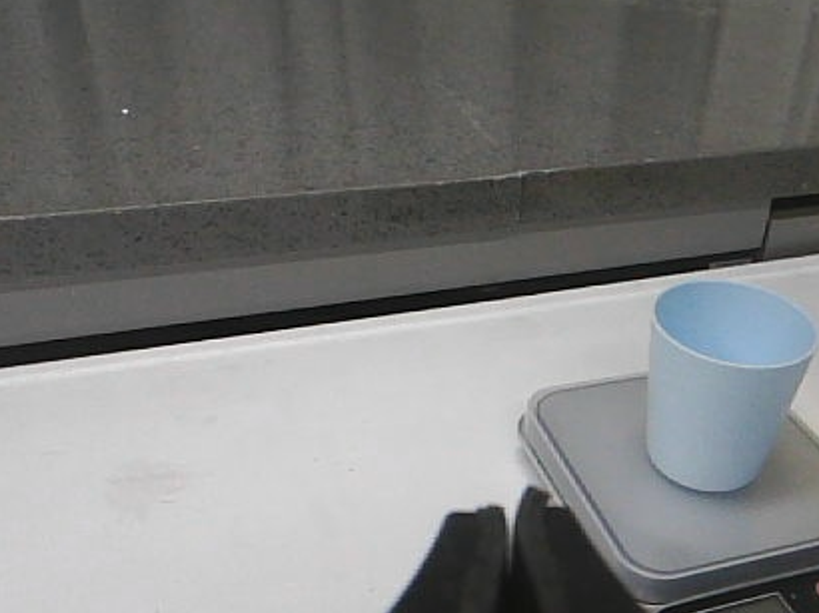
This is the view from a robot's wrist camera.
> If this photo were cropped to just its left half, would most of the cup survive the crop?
no
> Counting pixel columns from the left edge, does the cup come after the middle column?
yes
